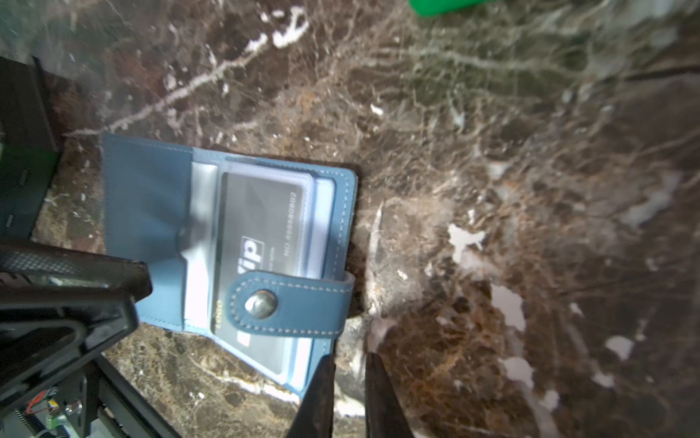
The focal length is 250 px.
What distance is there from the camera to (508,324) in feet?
0.271

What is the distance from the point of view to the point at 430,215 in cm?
9.2

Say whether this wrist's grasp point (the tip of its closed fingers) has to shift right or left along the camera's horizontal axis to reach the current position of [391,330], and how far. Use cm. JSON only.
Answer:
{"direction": "right", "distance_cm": 1.9}

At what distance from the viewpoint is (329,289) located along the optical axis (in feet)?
0.301

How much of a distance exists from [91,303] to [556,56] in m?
0.164

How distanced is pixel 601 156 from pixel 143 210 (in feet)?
0.678

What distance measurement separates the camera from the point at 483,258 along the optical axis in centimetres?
8.5

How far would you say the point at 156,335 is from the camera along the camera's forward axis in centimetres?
18.5

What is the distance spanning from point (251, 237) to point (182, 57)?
12.5 cm

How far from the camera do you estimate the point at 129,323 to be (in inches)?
3.50

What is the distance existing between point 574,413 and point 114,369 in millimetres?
325

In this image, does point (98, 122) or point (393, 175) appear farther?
point (98, 122)

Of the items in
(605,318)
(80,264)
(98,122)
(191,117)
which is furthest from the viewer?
(98,122)

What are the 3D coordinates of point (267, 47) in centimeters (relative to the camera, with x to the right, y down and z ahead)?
(-4.0, -8.5, 12.4)

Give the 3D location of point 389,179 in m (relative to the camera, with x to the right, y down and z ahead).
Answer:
(0.017, -0.018, 0.099)

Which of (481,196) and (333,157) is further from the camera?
(333,157)

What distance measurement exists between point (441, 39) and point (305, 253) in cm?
9.3

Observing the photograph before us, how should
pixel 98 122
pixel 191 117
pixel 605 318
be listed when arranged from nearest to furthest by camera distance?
1. pixel 605 318
2. pixel 191 117
3. pixel 98 122

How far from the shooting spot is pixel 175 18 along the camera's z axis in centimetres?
15.6

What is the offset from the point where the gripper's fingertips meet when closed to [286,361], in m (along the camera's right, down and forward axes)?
(-0.028, 0.009, 0.021)

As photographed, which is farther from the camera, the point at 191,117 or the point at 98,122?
the point at 98,122

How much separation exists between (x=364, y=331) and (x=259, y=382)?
0.075 m

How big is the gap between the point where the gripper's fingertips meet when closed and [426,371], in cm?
3.2

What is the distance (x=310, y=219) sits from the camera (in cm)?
10.6

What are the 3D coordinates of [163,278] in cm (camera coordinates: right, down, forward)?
(-11.1, 2.8, 14.7)

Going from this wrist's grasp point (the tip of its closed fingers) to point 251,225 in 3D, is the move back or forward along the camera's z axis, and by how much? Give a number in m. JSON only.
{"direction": "forward", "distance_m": 0.026}

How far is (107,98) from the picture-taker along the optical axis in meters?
0.202
